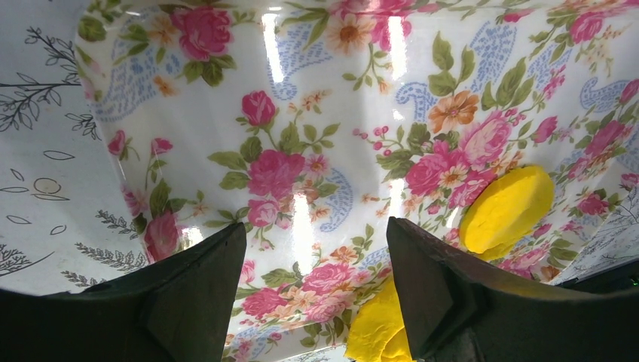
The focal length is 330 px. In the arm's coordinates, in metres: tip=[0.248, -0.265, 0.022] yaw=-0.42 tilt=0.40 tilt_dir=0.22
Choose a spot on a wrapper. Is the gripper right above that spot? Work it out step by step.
Wrapper: pixel (507, 207)
Going straight down, the gripper lands at: (309, 210)
Gap right in the image ≈ 0.119 m
Gap up in the image ≈ -0.021 m
Image right, in the arm's axes = (cos(yaw), sin(yaw)) = (cos(-0.42), sin(-0.42)) = (0.913, -0.408)
Image up, in the arm's axes = (-sin(yaw), cos(yaw)) = (0.408, 0.913)
Move = gap right · image right + gap up · image up = 0.119 · (0.913, -0.408) + (-0.021) · (0.408, 0.913) = (0.100, -0.068) m
Goal = tip + move = (0.248, -0.265) + (0.100, -0.068) = (0.348, -0.333) m
Distance to move = √(0.100² + (-0.068)²) = 0.121 m
Lined up (within 0.02 m)? 0.121 ≥ 0.02, so no
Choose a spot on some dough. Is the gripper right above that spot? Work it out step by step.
Dough: pixel (380, 329)
Going straight down, the gripper lands at: (309, 210)
Gap right in the image ≈ 0.043 m
Gap up in the image ≈ -0.103 m
Image right, in the arm's axes = (cos(yaw), sin(yaw)) = (cos(-0.42), sin(-0.42)) = (0.913, -0.408)
Image up, in the arm's axes = (-sin(yaw), cos(yaw)) = (0.408, 0.913)
Move = gap right · image right + gap up · image up = 0.043 · (0.913, -0.408) + (-0.103) · (0.408, 0.913) = (-0.003, -0.112) m
Goal = tip + move = (0.248, -0.265) + (-0.003, -0.112) = (0.245, -0.377) m
Distance to move = √((-0.003)² + (-0.112)²) = 0.112 m
Lined up (within 0.02 m)? 0.112 ≥ 0.02, so no
